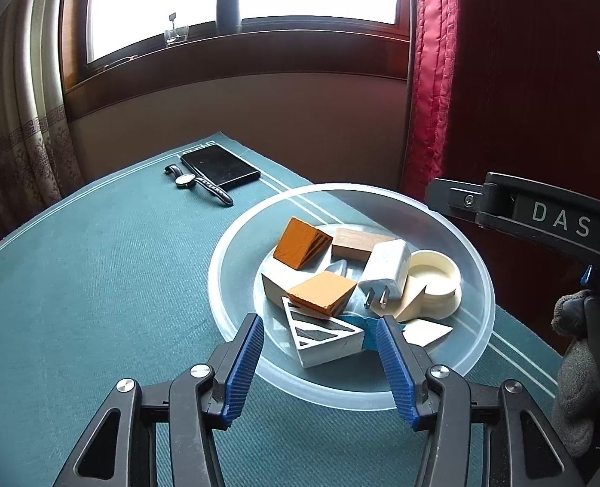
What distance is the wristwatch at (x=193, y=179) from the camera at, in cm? 34.3 cm
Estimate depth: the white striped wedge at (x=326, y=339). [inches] 5.8 in
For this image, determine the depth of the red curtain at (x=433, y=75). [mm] 377 mm
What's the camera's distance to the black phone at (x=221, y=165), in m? 0.379 m
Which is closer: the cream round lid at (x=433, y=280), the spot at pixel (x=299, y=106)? the cream round lid at (x=433, y=280)
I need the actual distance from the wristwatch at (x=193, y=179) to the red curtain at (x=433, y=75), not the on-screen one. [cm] 45.9 cm
